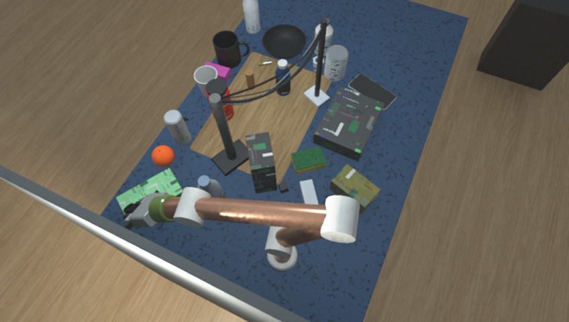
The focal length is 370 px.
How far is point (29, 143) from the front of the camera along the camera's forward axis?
2138mm

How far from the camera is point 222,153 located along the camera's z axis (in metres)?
1.186

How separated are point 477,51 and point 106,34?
2.445 metres

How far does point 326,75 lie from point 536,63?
1518mm

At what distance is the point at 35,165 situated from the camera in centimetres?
207.1

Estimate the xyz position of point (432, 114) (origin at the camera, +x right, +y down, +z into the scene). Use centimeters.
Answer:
(49.8, -15.7, 126.0)

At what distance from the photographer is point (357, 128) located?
1172mm

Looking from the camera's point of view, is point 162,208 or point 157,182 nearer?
point 162,208

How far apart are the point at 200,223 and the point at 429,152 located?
1.627 metres

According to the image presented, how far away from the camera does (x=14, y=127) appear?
86.24 inches

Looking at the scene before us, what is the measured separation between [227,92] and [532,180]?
1732 mm

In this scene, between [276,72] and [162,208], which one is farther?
[276,72]

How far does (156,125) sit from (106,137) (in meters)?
0.289

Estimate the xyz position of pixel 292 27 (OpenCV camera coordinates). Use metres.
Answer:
(0.031, -0.500, 1.404)

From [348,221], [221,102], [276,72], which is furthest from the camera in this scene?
[276,72]

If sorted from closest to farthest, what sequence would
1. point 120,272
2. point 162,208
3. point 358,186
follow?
point 162,208 → point 358,186 → point 120,272

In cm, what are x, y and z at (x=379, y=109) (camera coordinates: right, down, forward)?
(30.5, -16.5, 120.4)

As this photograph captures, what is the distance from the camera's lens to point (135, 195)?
42.29 inches

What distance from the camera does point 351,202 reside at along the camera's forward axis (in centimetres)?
66.6

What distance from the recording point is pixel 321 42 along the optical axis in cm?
105.7

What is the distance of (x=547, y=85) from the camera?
89.18 inches

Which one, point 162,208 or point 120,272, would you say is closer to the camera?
point 162,208

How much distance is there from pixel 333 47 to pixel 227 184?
57.7 cm
